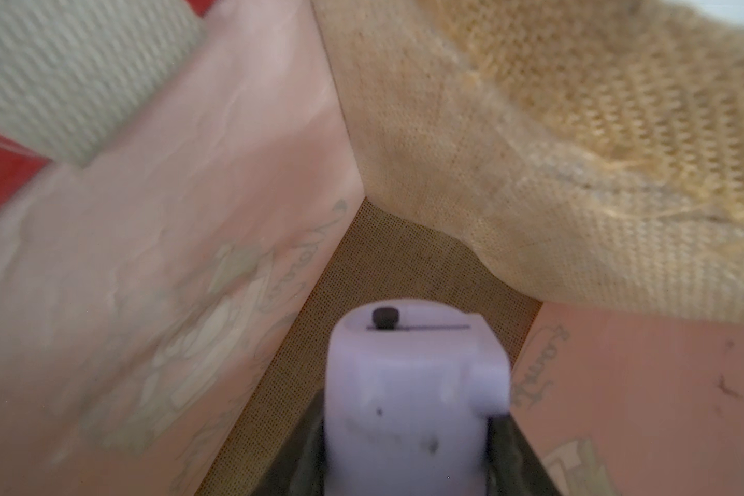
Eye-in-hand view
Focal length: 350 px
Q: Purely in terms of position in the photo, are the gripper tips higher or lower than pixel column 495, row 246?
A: Lower.
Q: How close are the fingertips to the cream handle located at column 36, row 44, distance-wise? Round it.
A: approx 10 centimetres
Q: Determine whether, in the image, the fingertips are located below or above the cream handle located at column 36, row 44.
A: Below.
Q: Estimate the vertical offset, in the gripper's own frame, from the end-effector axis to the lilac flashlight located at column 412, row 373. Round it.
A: 3 centimetres up.
